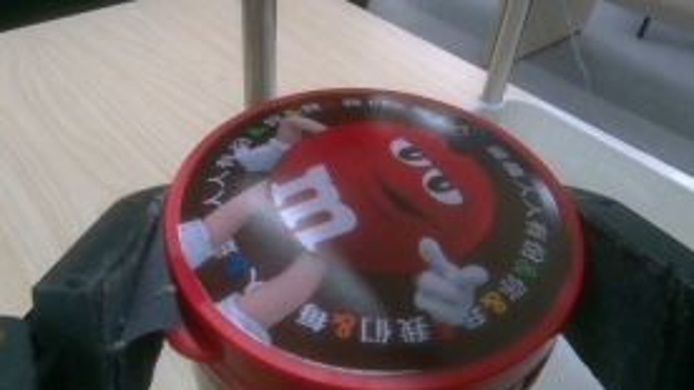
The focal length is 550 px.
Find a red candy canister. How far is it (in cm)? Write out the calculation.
Pixel: (373, 237)
Edge pixels: (179, 286), (577, 286)
Span in pixels = 577 - 179 = 398 px
Physical span ≈ 5.3 cm
Distance from the camera = focal length * physical span / span in pixels = 550 * 5.3 / 398 = 7.3 cm
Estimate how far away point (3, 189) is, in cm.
35.5
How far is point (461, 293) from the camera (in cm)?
7.1
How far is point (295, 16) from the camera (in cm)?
57.7
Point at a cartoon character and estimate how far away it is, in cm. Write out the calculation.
Pixel: (375, 197)
Edge pixels: (181, 237), (492, 209)
Span in pixels = sqrt((492 - 181)^2 + (237 - 209)^2) = 312 px
Physical span ≈ 4.6 cm
Distance from the camera = focal length * physical span / span in pixels = 550 * 4.6 / 312 = 8.1 cm
